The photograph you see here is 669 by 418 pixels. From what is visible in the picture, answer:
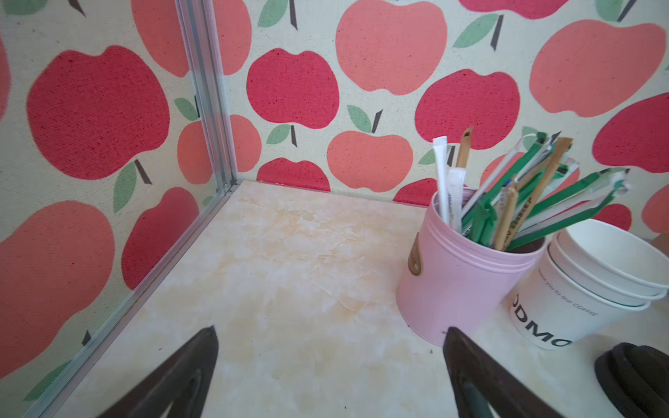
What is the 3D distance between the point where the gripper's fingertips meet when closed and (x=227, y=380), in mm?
224

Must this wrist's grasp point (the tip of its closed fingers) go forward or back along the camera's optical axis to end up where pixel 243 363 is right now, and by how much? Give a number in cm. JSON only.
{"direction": "forward", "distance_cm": 16.6}

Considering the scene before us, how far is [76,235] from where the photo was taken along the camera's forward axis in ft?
0.91

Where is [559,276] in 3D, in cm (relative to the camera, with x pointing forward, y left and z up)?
(24.8, -24.5, -7.2)

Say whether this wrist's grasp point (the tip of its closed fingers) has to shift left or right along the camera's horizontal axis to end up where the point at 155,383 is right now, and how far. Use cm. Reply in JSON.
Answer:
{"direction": "left", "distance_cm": 4.8}

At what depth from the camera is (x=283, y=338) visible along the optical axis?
11.19 inches

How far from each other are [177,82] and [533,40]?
0.60 metres

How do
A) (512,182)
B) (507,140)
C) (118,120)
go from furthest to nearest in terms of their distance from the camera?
1. (507,140)
2. (118,120)
3. (512,182)

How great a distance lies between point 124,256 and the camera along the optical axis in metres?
0.34

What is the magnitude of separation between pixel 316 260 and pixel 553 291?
29.5 centimetres

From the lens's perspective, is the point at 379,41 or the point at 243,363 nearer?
the point at 243,363

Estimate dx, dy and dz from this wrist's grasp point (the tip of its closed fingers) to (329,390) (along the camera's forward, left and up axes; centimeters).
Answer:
(15.4, -0.1, -13.4)

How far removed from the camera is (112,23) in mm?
284

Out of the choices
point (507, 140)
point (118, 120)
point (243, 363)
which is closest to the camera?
point (243, 363)

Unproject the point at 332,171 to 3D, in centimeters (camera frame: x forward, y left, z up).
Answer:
(54.4, -0.9, 7.2)

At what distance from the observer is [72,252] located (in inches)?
10.77

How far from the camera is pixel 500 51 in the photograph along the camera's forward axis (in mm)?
393

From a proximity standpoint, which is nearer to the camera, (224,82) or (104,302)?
(104,302)

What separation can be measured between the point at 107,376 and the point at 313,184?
0.43m

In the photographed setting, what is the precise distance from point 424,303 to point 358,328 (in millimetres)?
89

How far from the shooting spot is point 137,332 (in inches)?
10.91

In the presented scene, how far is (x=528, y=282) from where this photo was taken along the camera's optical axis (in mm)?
287

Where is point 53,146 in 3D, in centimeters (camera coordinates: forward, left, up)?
(24.3, 28.7, 5.6)

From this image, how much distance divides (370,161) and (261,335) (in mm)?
377

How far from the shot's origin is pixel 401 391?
25.3cm

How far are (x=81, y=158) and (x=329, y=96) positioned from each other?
0.38 m
